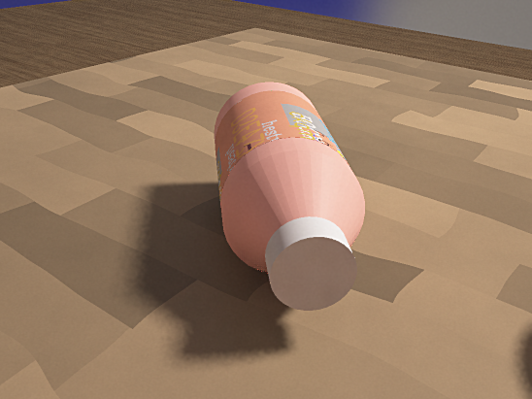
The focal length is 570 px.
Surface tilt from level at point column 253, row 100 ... 23 deg
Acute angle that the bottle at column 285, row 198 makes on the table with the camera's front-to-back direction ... 9 deg
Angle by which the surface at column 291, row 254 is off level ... 90 deg
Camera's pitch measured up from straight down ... 62 deg
